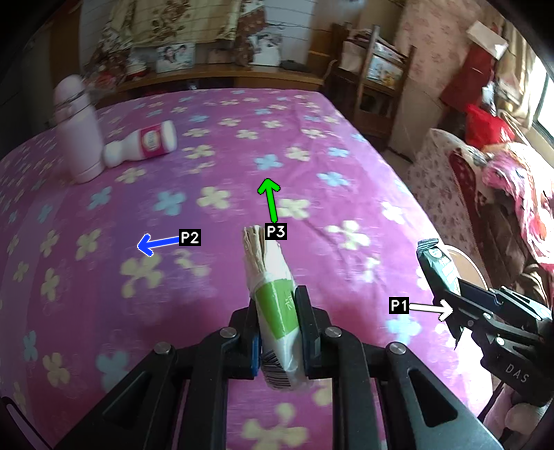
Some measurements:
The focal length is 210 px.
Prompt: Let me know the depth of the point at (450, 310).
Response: 105 mm

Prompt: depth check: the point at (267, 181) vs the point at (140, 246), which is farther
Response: the point at (267, 181)

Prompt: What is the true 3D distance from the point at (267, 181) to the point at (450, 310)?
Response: 238 mm

